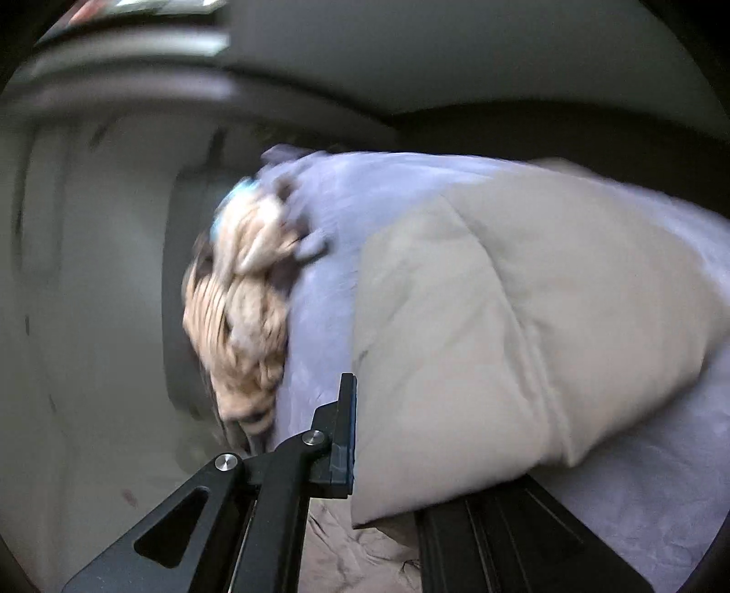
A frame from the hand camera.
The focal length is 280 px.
* **depth at the point at (244,351):** 0.55 meters
* **the point at (187,188) distance to camera:** 1.28 meters
* **the point at (222,152) distance to camera:** 1.27 meters
* **the point at (272,264) observed depth:** 0.49 meters
* **larger camera distance the point at (166,309) or the point at (350,293):** The point at (166,309)
* **distance from camera to the point at (157,308):** 1.47 meters
* **dist the point at (350,293) to the point at (272,264):** 0.22 meters
